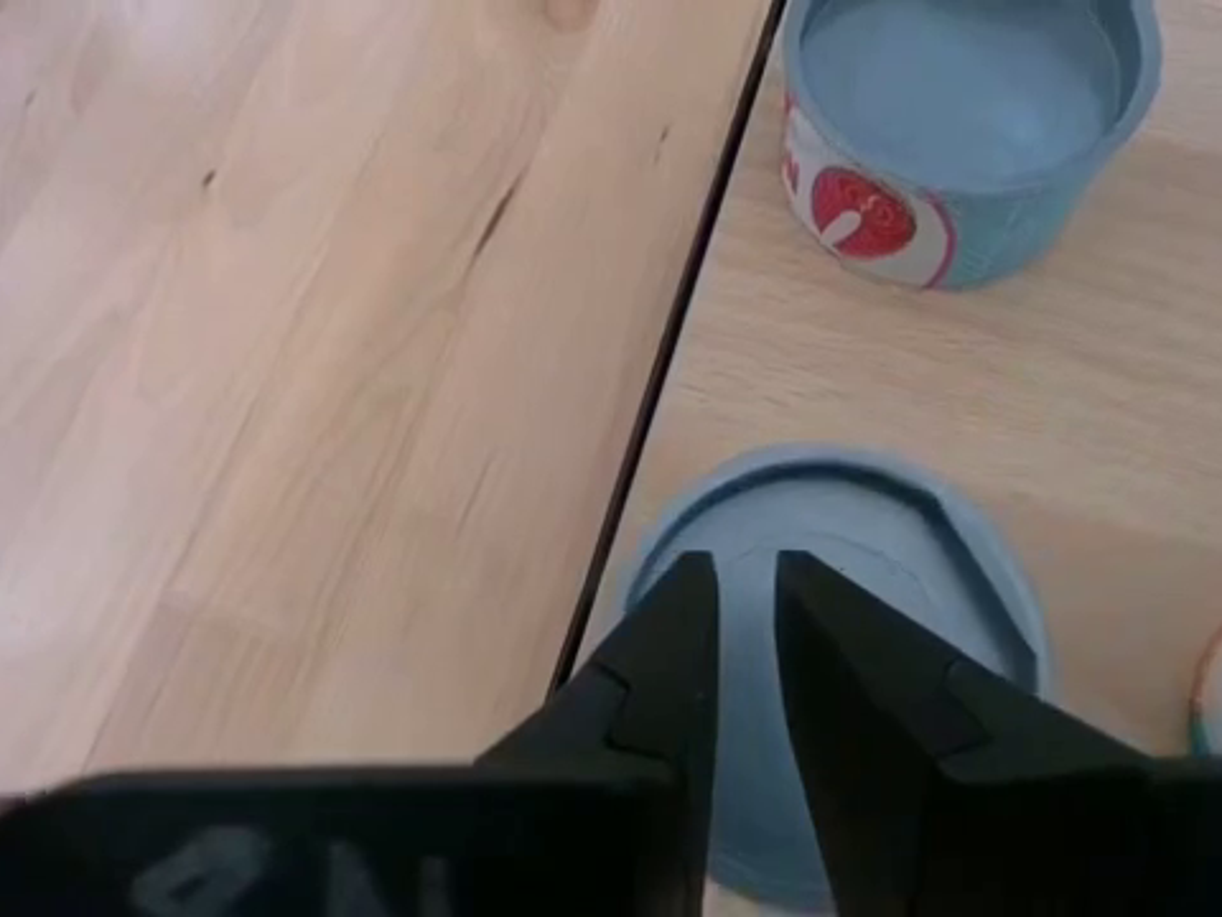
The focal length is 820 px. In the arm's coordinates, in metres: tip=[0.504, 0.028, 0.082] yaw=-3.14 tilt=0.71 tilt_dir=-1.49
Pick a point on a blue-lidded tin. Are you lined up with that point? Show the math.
Blue-lidded tin: at (968, 103)
Going straight down, the gripper lands at: (746, 661)
Error right in the picture ≈ 0.043 m
Error up in the picture ≈ 0.096 m
Picture right, in the arm's axes = (cos(yaw), sin(yaw)) = (cos(-3.14), sin(-3.14)) = (-1.000, -0.002)
Picture up, in the arm's axes = (-sin(yaw), cos(yaw)) = (0.002, -1.000)
Move = error right × picture right + error up × picture up = 0.043 × (-1.000, -0.002) + 0.096 × (0.002, -1.000) = (-0.043, -0.096) m
Goal = tip + move = (0.504, 0.028) + (-0.043, -0.096) = (0.461, -0.068) m
Distance to move = √((-0.043)² + (-0.096)²) = 0.105 m
Lined up (within 0.02 m)? 0.105 ≥ 0.02, so no
